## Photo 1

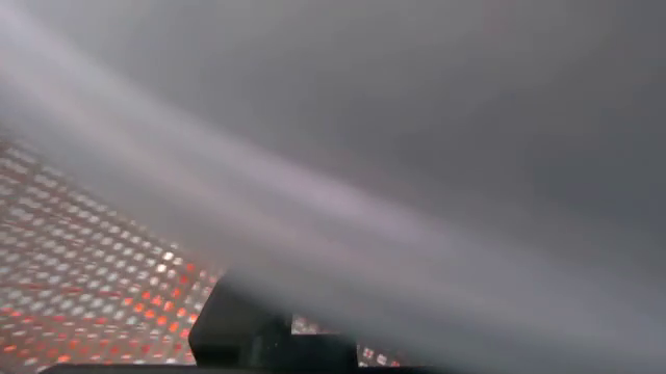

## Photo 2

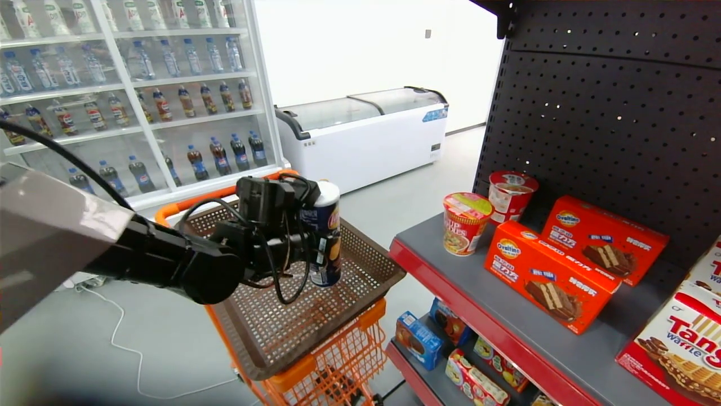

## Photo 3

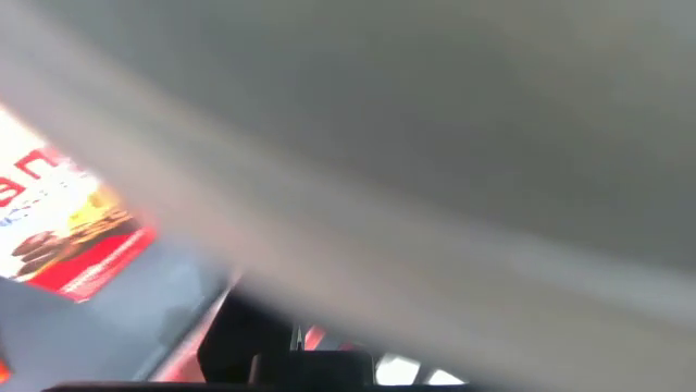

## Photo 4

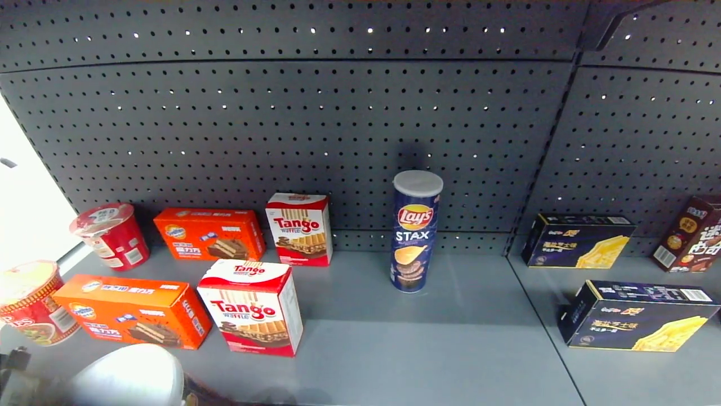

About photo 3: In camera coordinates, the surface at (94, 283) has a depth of 22.7 centimetres.
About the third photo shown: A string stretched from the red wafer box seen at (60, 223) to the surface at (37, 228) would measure 1.0 centimetres.
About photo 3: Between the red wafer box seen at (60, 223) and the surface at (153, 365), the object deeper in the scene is the surface at (153, 365).
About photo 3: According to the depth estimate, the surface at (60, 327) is 22.3 centimetres from the camera.
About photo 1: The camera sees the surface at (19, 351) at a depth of 24.8 centimetres.
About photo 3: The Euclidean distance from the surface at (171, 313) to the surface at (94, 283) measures 5.2 centimetres.
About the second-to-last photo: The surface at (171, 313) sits 23.3 centimetres from the camera.
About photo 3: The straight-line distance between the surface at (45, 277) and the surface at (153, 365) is 7.9 centimetres.
